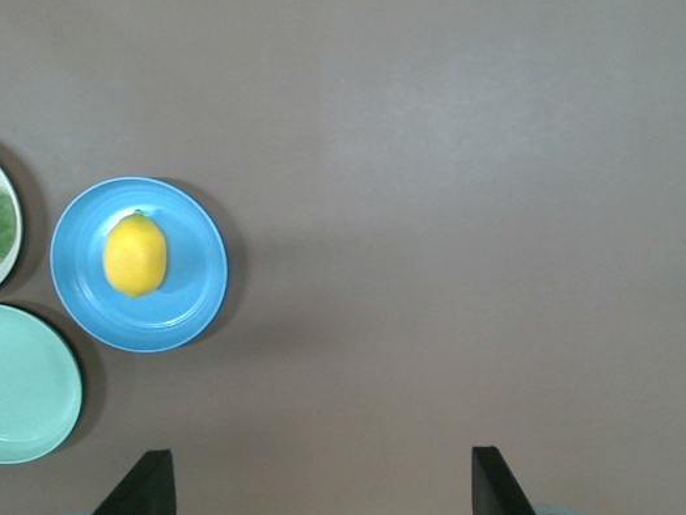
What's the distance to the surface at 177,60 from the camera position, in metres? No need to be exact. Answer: 0.56 metres
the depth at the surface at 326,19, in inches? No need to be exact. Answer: 21 inches
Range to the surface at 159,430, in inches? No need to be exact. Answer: 25 inches
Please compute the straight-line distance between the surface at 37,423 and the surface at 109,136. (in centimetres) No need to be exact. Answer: 36 centimetres
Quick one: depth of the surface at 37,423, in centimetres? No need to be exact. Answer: 62 centimetres
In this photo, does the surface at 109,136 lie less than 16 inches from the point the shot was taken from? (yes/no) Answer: no
